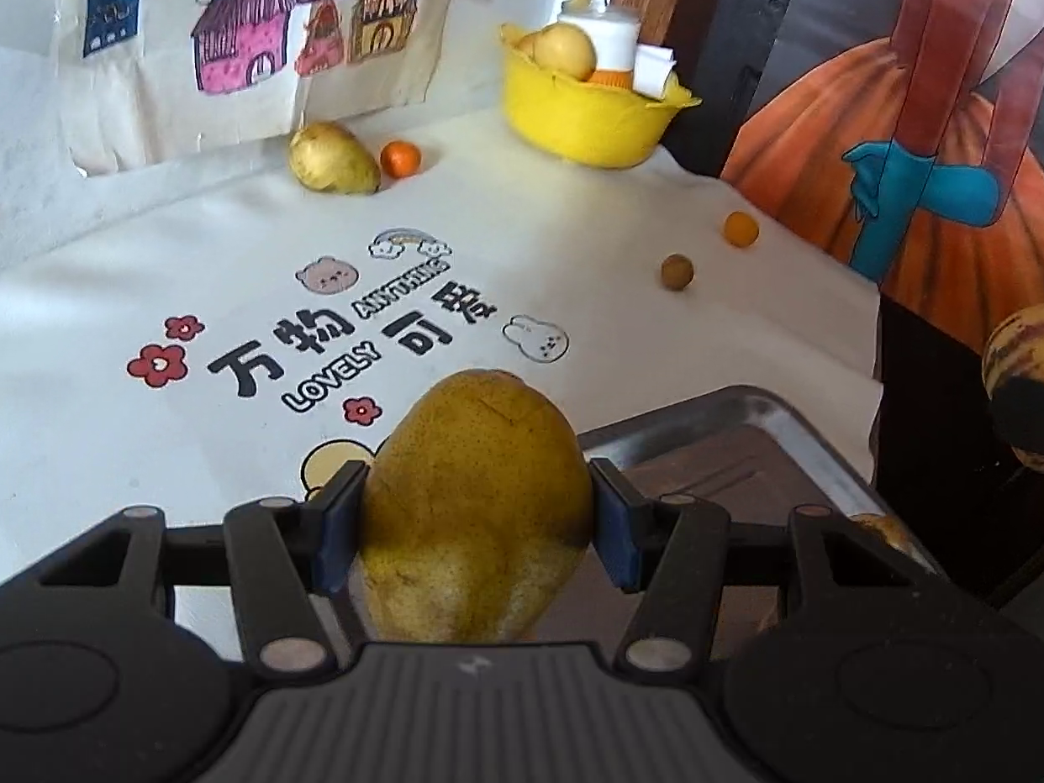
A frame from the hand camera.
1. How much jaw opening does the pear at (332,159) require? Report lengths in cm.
6.3 cm wide.
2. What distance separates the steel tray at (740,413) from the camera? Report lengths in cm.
Its depth is about 34.7 cm.
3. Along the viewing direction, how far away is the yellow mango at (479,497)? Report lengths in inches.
4.6 in.
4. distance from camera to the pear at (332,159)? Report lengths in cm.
Estimated at 41.9 cm.
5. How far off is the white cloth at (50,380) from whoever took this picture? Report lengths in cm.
25.0 cm.
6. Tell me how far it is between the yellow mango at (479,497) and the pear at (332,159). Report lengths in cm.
I'd say 35.2 cm.
